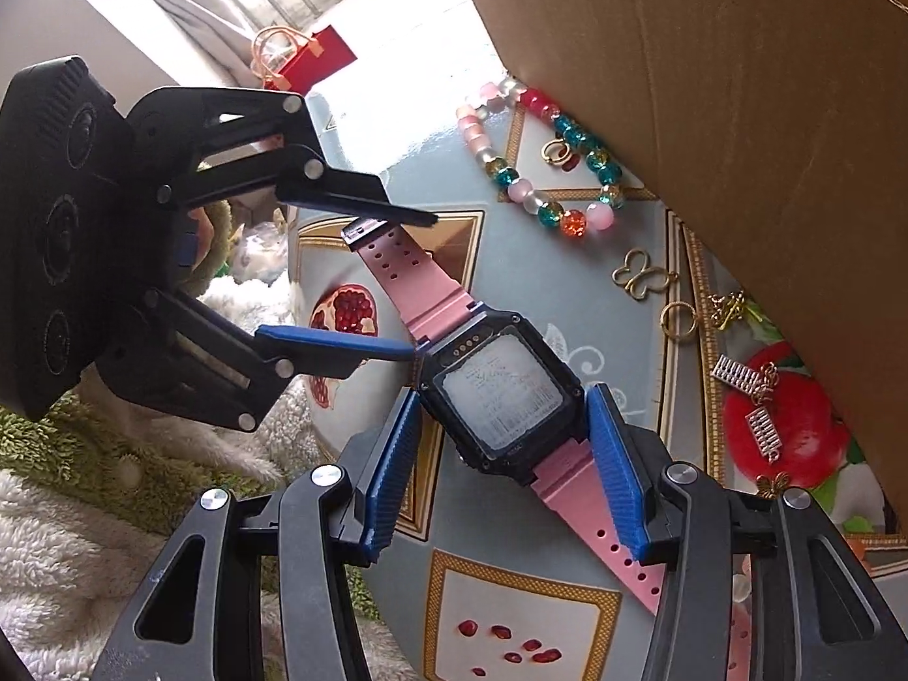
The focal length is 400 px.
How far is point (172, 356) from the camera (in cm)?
9.6
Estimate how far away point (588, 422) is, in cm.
11.0
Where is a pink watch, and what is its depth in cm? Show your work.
Pixel: (499, 391)
Opposite edges: (460, 455), (564, 364)
Size in pixels = √((564 − 460)² + (455 − 364)²) = 138 px
True size ≈ 4.1 cm
Depth = focal length × true size / size in pixels = 400 × 4.1 / 138 = 11.9 cm
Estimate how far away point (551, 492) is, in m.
0.111
